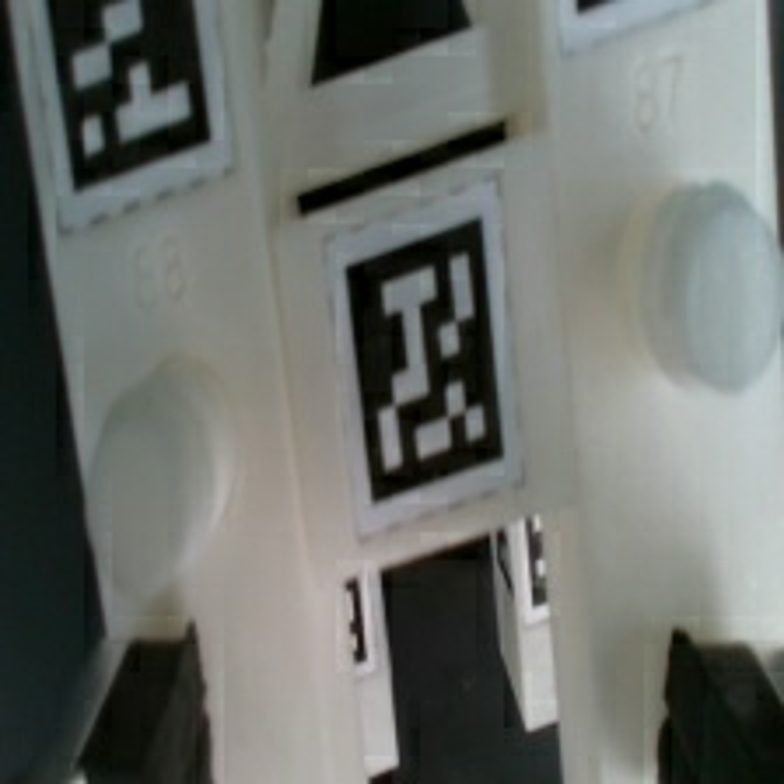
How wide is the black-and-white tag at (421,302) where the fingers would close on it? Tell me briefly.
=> 0.025 metres
